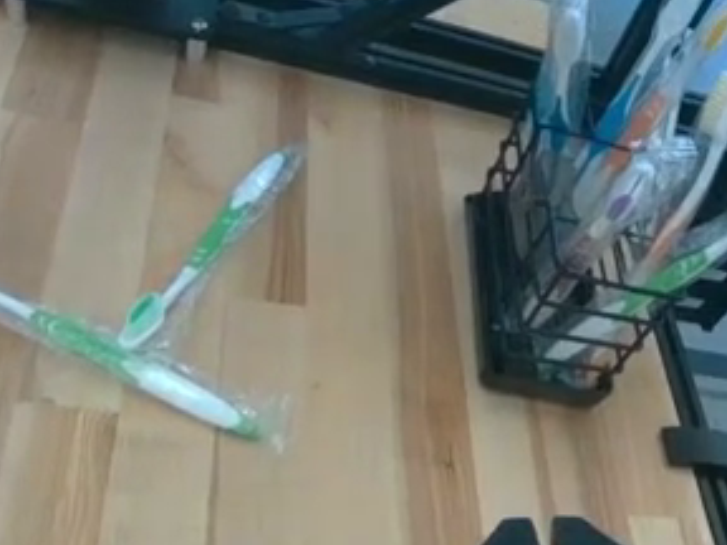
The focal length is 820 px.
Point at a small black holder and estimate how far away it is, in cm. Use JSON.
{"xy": [566, 319], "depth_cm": 43.0}
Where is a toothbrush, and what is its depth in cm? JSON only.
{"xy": [253, 195], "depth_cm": 47.7}
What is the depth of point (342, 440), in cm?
41.5
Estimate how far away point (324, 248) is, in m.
0.483
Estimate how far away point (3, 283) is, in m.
0.396
